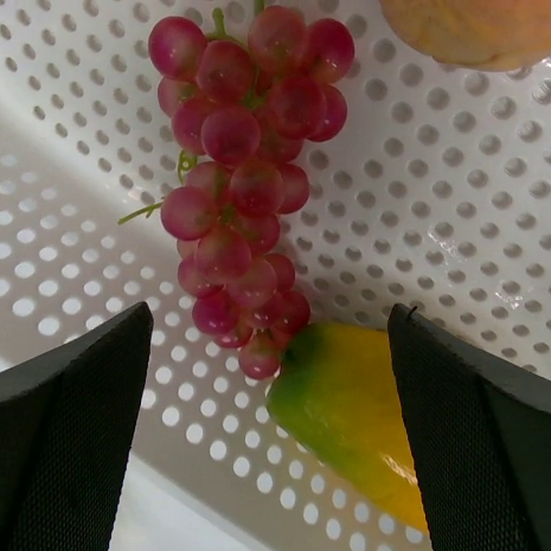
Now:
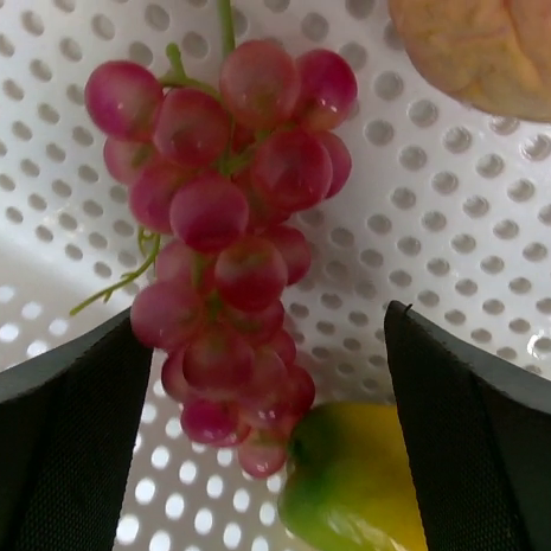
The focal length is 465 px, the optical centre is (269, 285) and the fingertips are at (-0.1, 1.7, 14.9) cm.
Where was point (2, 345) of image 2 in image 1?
[64, 248]
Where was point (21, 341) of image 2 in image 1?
[78, 248]
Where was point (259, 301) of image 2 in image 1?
[259, 210]
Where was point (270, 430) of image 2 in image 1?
[267, 339]
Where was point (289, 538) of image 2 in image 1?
[278, 434]
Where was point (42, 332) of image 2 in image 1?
[94, 243]
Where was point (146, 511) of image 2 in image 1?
[162, 388]
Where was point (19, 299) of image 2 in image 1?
[79, 216]
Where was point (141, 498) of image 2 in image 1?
[160, 380]
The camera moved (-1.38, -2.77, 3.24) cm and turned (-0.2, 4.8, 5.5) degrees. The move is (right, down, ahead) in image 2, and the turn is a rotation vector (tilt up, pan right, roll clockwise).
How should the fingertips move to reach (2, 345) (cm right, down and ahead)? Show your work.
In image 1: (64, 248)
Lens distortion: small
Without the rotation = (64, 248) rotated by (0.2, -4.8, -5.5) degrees = (13, 267)
Shift in y = 267 - 345 = -78 px
Pixels from centre = 267 - 285 = -18 px
Depth = (focal length · move down - pixels from centre · move ahead) / shift = (465 · (-2.77) - (-18) · 3.24) / (-78) = (-1288.05 - (-58.32)) / (-78) = -1229.73 / (-78) = 15.8 cm
Right of the camera = (x - centre x) · depth / focal length = (2 - 269) · 15.8 / 465 = -9.1 cm
Down from the camera = (y - centre y) · depth / focal length = (345 - 285) · 15.8 / 465 = 2.0 cm
Offset = (right, down, depth) - fingertips = (-9.1, 2.0, 15.8) - (-0.1, 1.7, 14.9) = (-9.0, 0.3, 0.9) cm
Between the fingers? no
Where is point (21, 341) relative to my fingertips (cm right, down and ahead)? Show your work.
In image 1: (78, 248)
Lens distortion: small
Without the rotation = (78, 248) rotated by (0.2, -4.8, -5.5) degrees = (28, 266)
Shift in y = 266 - 341 = -75 px
Pixels from centre = 266 - 285 = -19 px
Depth = (focal length · move down - pixels from centre · move ahead) / shift = (465 · (-2.77) - (-19) · 3.24) / (-75) = (-1288.05 - (-61.56)) / (-75) = -1226.49 / (-75) = 16.4 cm
Right of the camera = (x - centre x) · depth / focal length = (21 - 269) · 16.4 / 465 = -8.7 cm
Down from the camera = (y - centre y) · depth / focal length = (341 - 285) · 16.4 / 465 = 2.0 cm
Offset = (right, down, depth) - fingertips = (-8.7, 2.0, 16.4) - (-0.1, 1.7, 14.9) = (-8.6, 0.3, 1.5) cm
Between the fingers? no
